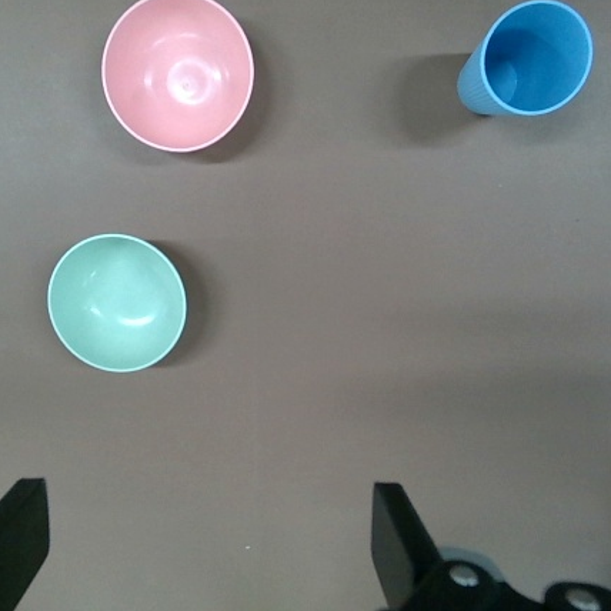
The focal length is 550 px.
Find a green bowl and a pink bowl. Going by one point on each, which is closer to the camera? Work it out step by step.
Green bowl: pixel (117, 304), depth ≈ 58.3 cm
Pink bowl: pixel (179, 69), depth ≈ 52.4 cm
Comparison: 52.4 < 58.3
Closer: pink bowl
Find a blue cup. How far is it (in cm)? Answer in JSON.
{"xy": [533, 62], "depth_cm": 48.2}
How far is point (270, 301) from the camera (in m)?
0.57
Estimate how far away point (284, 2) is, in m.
0.52
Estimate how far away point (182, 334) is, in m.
0.59
